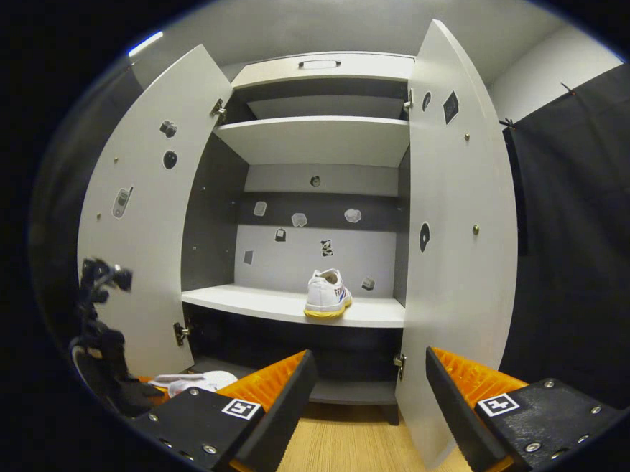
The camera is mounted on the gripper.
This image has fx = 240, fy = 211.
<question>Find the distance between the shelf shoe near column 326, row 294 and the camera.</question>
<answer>35.0 cm</answer>
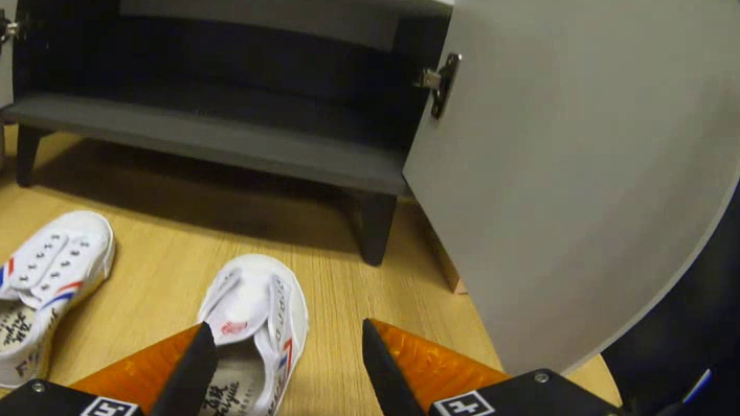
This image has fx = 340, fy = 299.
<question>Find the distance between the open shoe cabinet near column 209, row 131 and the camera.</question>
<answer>27.9 cm</answer>
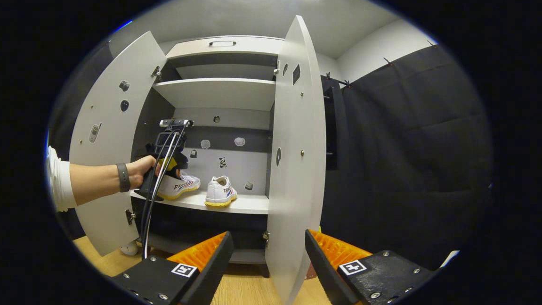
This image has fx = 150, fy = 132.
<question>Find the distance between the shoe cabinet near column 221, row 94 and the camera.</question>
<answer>54.3 cm</answer>
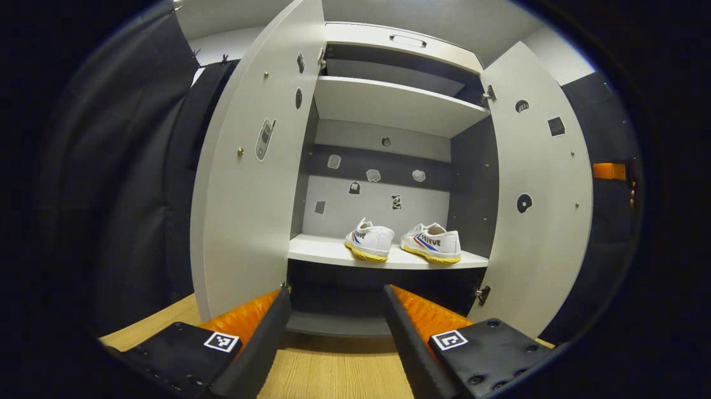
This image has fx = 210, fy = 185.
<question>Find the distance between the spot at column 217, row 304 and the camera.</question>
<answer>12.7 cm</answer>
